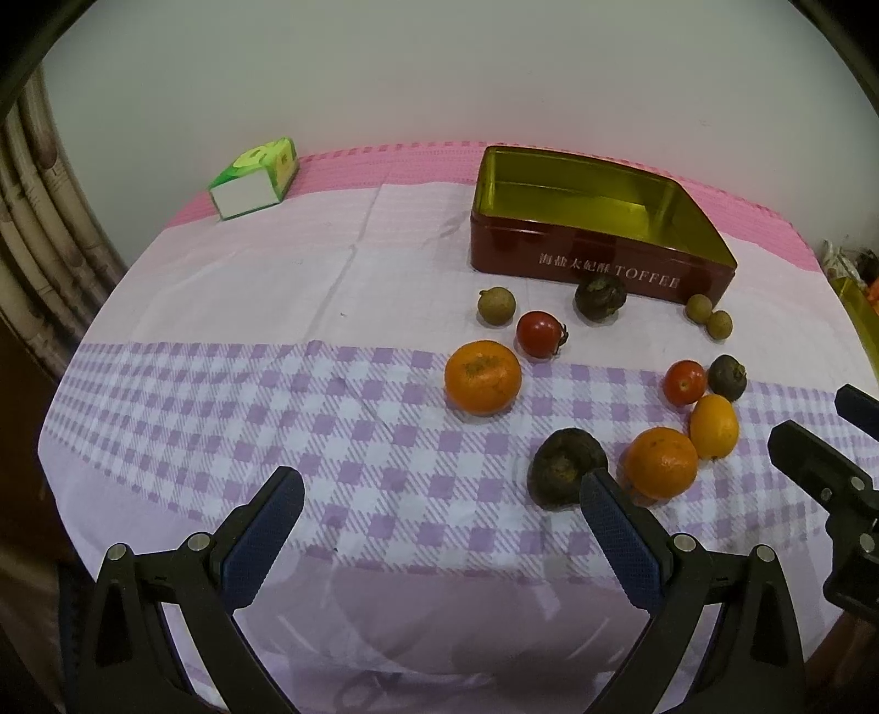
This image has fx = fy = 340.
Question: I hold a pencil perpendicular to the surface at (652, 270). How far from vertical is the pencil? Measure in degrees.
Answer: 89°

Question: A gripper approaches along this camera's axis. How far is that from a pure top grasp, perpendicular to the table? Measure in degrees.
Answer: 36°

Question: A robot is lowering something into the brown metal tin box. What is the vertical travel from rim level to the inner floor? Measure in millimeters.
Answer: 51 millimeters

